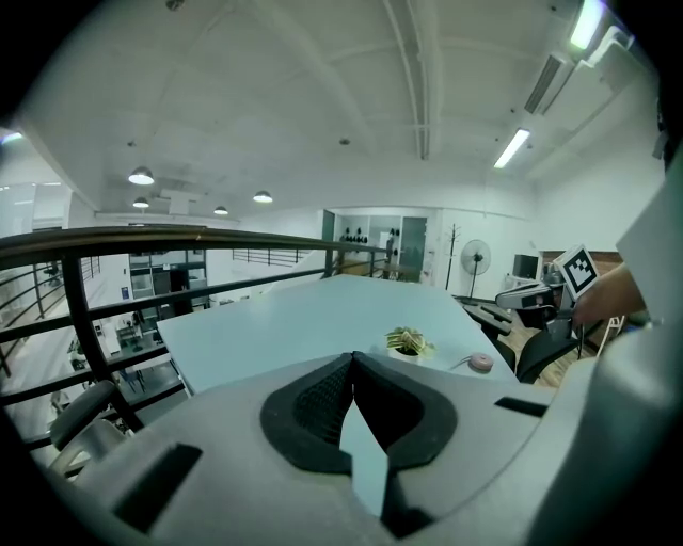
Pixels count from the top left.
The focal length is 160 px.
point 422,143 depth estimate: 2.6 metres
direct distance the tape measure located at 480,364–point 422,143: 3.9 metres
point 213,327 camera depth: 0.3 metres
